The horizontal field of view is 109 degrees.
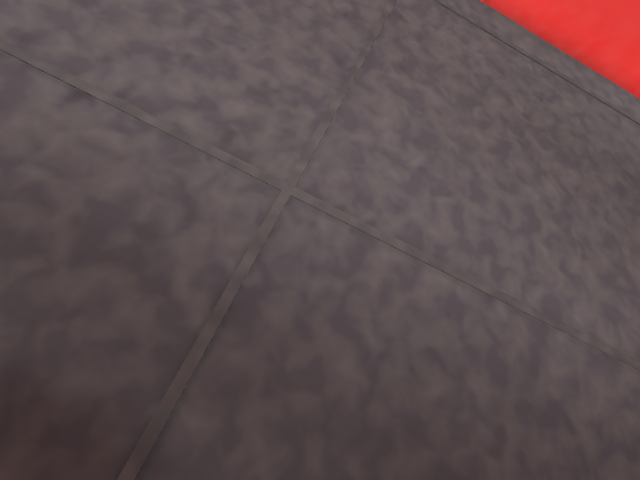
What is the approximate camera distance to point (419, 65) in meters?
0.523

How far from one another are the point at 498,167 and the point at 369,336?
1.504ft

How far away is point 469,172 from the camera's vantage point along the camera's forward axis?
46.7 centimetres

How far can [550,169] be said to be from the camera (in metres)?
0.523

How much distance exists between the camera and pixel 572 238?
0.479 m

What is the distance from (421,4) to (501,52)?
0.249 meters

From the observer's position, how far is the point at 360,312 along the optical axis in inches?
13.52

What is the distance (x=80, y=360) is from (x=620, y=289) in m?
0.923

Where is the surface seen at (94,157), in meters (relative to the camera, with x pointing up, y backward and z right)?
(0.117, -0.322, -0.321)

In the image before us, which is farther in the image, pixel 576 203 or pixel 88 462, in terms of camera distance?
pixel 576 203

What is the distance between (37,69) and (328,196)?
0.474 m

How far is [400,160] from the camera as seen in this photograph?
43.7 centimetres

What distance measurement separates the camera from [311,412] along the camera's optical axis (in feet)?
0.969

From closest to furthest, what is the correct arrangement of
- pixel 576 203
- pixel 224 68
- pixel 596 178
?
pixel 224 68, pixel 576 203, pixel 596 178

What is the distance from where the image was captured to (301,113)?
418mm

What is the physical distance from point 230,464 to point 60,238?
34.8cm

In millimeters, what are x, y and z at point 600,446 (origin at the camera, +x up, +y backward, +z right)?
(-335, -368, 455)

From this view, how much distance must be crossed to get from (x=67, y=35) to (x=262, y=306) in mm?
531

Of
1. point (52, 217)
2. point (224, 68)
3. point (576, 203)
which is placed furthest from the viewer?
point (576, 203)

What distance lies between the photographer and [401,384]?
0.328 m

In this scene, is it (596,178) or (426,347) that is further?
(596,178)

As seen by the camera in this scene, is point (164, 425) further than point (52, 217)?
No

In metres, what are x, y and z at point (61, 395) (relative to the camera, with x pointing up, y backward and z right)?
(-0.171, -0.250, -0.285)
